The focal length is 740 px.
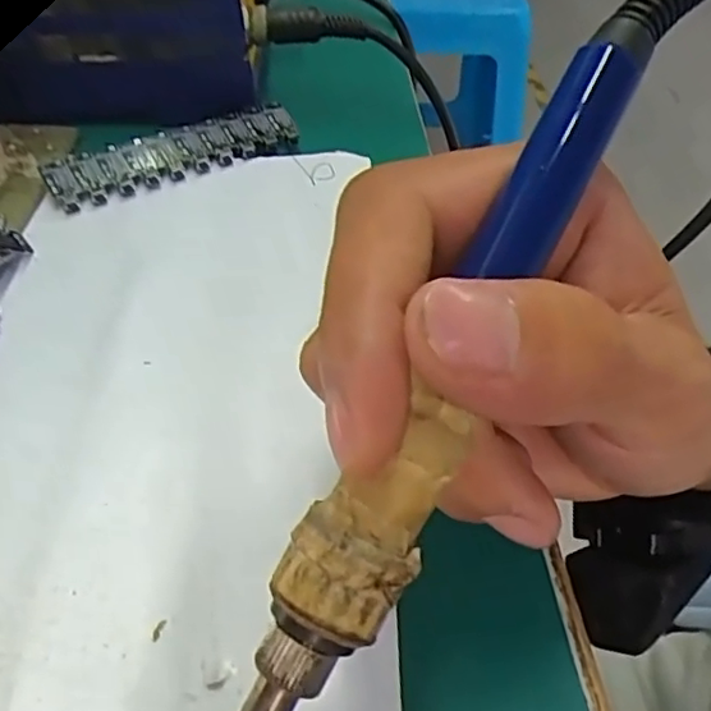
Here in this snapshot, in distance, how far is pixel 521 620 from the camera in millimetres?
169

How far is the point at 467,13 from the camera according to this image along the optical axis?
1.163 metres

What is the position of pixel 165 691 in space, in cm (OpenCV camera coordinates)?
(-4.2, 7.4, 16.3)

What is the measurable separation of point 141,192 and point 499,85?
123.4 centimetres

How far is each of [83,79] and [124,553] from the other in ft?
0.766

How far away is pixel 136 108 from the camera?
34.3 centimetres

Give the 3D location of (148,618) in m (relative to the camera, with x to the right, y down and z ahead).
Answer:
(-0.049, 0.062, 0.175)

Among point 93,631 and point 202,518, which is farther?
point 202,518

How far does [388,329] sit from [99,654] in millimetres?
107

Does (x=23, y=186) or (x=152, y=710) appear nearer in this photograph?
(x=152, y=710)

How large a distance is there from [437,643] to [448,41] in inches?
46.74

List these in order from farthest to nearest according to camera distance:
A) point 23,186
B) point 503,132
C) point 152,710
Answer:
point 503,132 > point 23,186 > point 152,710

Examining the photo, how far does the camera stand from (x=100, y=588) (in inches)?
7.08

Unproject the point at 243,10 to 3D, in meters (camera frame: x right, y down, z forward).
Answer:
(-0.048, -0.148, 0.320)

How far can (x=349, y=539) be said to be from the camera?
0.122 metres

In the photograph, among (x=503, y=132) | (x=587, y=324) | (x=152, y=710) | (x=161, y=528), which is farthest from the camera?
(x=503, y=132)

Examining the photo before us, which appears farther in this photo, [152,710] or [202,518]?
[202,518]

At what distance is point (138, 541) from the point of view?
0.189m

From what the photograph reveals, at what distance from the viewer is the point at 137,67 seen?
0.325 metres

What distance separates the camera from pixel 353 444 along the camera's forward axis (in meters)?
0.120

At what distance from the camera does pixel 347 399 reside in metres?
0.121

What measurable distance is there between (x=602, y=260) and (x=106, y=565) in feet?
0.448

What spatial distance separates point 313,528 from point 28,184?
0.234 meters
